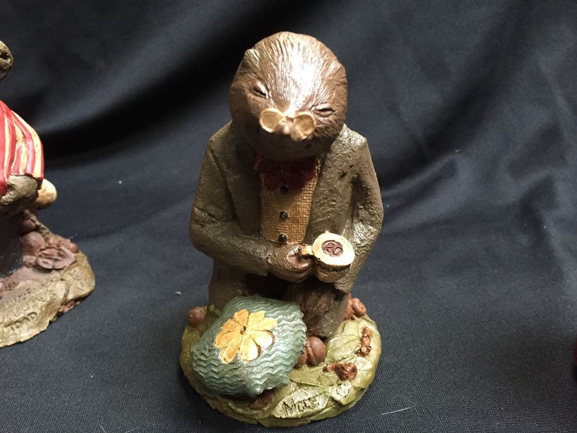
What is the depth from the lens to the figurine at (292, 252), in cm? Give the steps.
Opposite edges: (287, 32), (279, 425)
True span across the line of sight ≈ 20.8 cm
Apparent span = √((287 − 279)² + (425 − 32)²) = 393 px
Focal length ≈ 480 px
Depth = focal length × true span ÷ apparent span = 480 × 20.8 ÷ 393 = 25.4 cm
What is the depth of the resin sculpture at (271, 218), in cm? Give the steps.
Opposite edges: (347, 89), (299, 366)
True span across the line of sight ≈ 14.8 cm
Apparent span = √((347 − 299)² + (366 − 89)²) = 281 px
Depth = focal length × true span ÷ apparent span = 480 × 14.8 ÷ 281 = 25.3 cm
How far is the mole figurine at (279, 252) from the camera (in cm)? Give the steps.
Opposite edges: (304, 34), (274, 425)
True span across the line of sight ≈ 20.7 cm
Apparent span = √((304 − 274)² + (425 − 34)²) = 392 px
Depth = focal length × true span ÷ apparent span = 480 × 20.7 ÷ 392 = 25.3 cm
